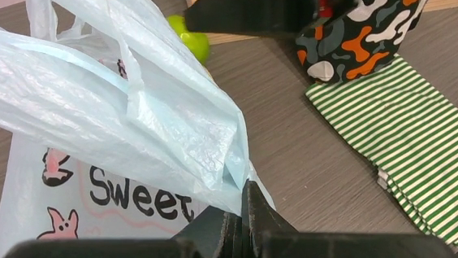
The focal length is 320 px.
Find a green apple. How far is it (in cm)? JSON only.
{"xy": [196, 41], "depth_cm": 42.5}
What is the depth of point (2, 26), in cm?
50.5
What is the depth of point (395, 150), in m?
0.44
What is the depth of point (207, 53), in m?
0.45
